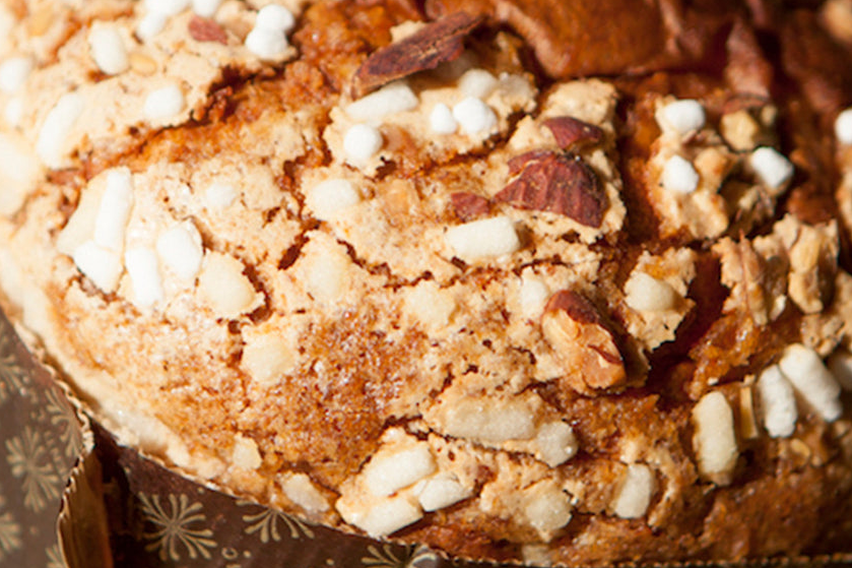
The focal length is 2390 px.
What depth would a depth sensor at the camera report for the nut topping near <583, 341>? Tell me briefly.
Close to 35.2 centimeters.
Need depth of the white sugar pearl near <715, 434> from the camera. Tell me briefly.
It's 36.0 centimeters away.
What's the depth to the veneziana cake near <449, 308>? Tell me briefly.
It's 35.2 centimeters away.
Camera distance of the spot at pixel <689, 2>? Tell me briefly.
That's 38.6 centimeters.
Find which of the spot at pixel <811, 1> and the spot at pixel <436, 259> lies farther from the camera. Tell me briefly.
Farther: the spot at pixel <811, 1>
